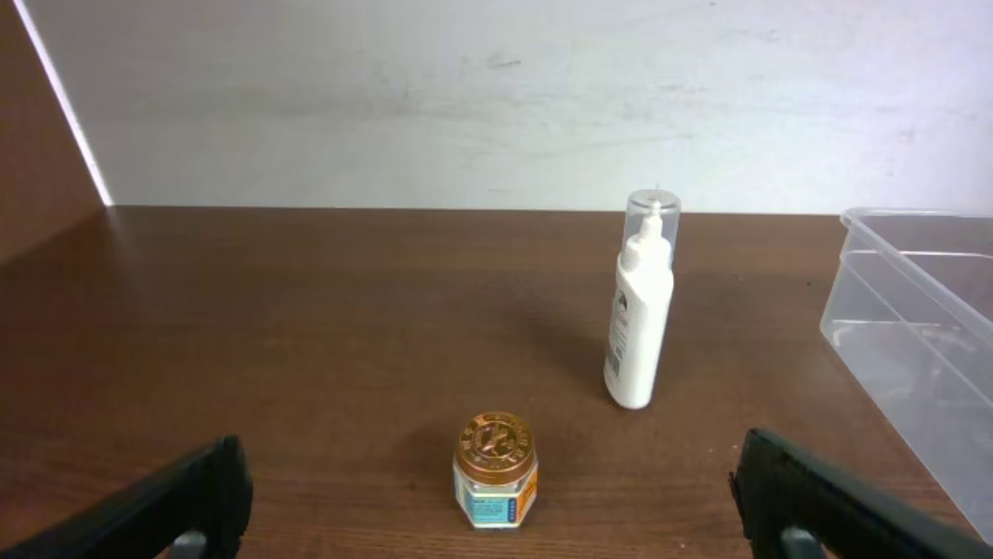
Operator: To get my fingers lined up with the small gold-lidded jar, which way and how far do I move sideways?
Robot: The lateral shift required before the jaws line up with the small gold-lidded jar is 0.3 centimeters left.
Operator: How far left/right must the TCP travel to sit in line with the white squeeze bottle?
Robot: With respect to the gripper tips, the lateral displacement of the white squeeze bottle is 8.4 centimeters right.
Operator: How far do you have to raise or lower the gripper, in its own frame, to point straight at the small gold-lidded jar?
Robot: The TCP, moving up or down in the tool frame to center on the small gold-lidded jar, needs to go 11.9 centimeters down.
Operator: please estimate depth for the small gold-lidded jar
Robot: The small gold-lidded jar has a depth from the camera of 24.8 centimeters.
